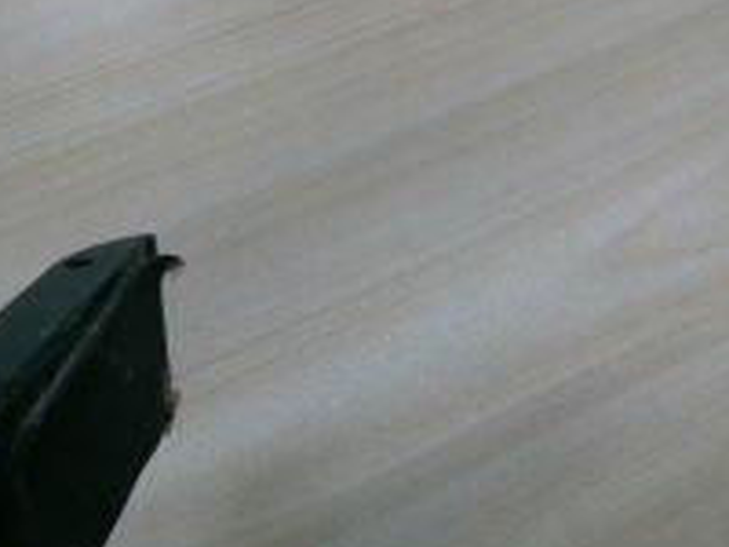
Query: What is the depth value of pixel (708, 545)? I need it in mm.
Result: 125
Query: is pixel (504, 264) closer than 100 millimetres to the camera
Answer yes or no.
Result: No.
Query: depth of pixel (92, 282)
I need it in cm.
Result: 8.3
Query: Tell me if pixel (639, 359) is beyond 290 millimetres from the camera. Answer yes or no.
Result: No.
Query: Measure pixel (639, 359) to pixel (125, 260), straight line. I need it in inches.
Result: 3.6
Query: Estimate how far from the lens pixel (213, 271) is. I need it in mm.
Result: 148
